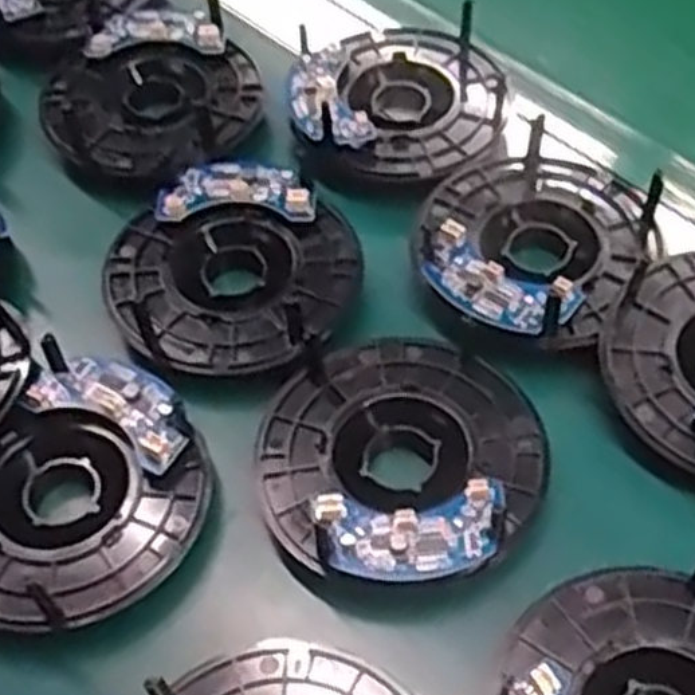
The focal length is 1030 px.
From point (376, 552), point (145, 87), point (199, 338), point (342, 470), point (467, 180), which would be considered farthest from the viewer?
point (145, 87)

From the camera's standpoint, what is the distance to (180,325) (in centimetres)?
40.5

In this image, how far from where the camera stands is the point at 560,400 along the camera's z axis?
387 mm

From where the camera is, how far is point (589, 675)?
311mm

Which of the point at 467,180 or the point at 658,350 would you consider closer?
the point at 658,350

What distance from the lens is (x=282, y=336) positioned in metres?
0.398

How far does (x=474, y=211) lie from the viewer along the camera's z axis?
1.430 feet

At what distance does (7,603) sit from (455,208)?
0.768ft

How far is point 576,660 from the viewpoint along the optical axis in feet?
1.037

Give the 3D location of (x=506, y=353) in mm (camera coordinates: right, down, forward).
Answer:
(61, 2, 394)

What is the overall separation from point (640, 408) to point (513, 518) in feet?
0.226

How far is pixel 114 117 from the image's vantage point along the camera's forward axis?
19.26 inches

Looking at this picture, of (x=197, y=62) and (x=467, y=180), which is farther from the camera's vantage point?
(x=197, y=62)

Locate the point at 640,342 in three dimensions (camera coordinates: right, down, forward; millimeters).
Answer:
(111, -2, 384)

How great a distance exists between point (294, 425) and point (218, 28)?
22.4 centimetres

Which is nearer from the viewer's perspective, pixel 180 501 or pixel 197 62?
pixel 180 501

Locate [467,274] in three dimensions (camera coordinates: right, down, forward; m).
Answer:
(0.047, -0.028, 0.404)

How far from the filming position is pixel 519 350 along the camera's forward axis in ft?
1.302

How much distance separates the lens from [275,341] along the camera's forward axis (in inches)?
15.68

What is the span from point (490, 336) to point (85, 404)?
15.4 centimetres

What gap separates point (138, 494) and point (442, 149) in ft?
0.684

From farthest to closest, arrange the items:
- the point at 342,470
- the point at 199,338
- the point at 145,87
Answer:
the point at 145,87, the point at 199,338, the point at 342,470

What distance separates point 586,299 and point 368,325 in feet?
0.285
